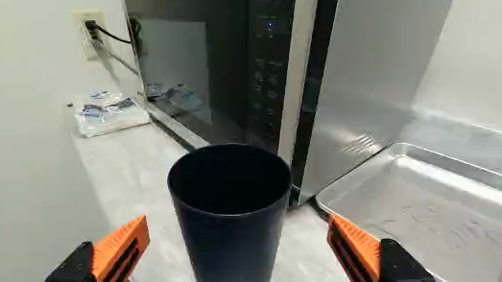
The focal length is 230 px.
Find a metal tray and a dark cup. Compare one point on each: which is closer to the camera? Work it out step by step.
Metal tray: at (459, 215), depth ≈ 35.5 cm
Dark cup: at (228, 188), depth ≈ 21.9 cm
Comparison: 21.9 < 35.5
Answer: dark cup
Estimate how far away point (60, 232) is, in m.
0.800
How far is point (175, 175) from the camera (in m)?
0.172
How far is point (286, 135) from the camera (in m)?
0.258
